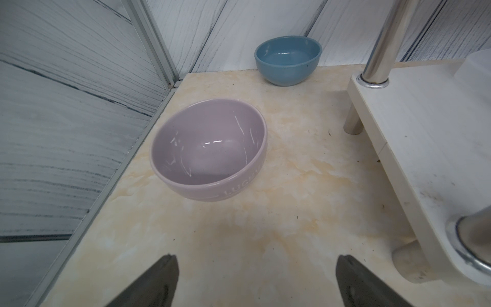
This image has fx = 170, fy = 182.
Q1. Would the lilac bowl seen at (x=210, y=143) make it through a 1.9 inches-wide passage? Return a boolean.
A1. false

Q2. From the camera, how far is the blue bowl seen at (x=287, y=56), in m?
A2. Roughly 0.345 metres.

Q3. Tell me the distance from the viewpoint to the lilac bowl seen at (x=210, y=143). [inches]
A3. Estimated at 8.3 inches.

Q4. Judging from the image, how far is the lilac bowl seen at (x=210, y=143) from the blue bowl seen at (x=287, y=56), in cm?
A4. Best guess: 25.4 centimetres.

